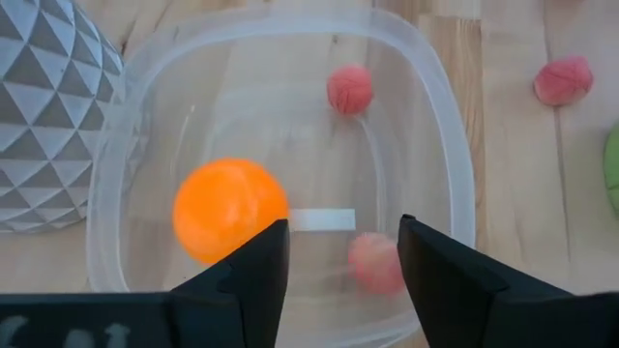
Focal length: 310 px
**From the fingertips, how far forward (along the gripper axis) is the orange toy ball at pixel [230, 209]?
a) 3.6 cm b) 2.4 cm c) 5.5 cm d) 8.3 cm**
b

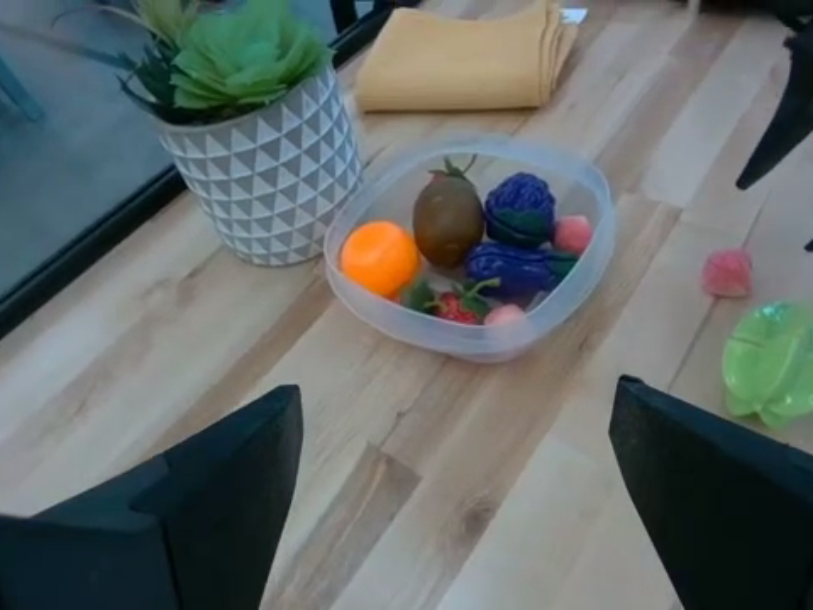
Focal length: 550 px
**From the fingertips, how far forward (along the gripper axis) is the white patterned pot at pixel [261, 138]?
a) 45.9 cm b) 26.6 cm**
b

